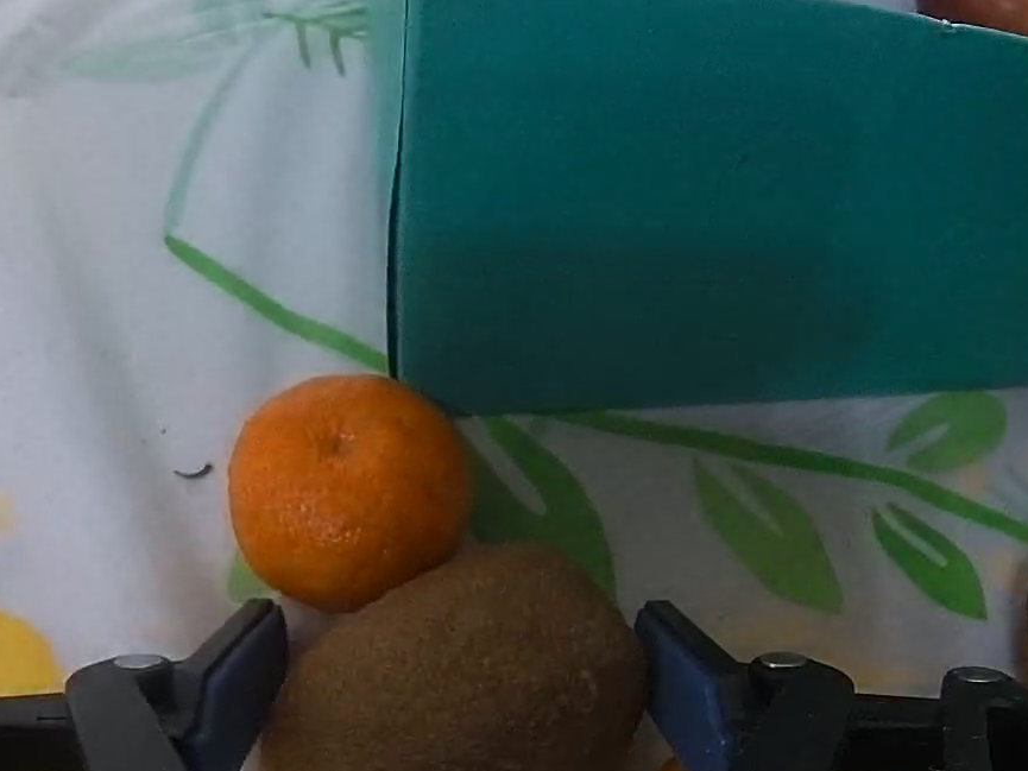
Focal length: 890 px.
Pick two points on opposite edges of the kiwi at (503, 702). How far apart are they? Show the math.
Real size ≈ 5.2 cm
Edge pixels: (277, 702), (643, 702)
Size in the image = 643 - 277 = 366 px
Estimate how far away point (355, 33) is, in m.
0.265
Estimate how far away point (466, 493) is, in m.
0.157
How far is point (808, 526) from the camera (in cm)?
18.1
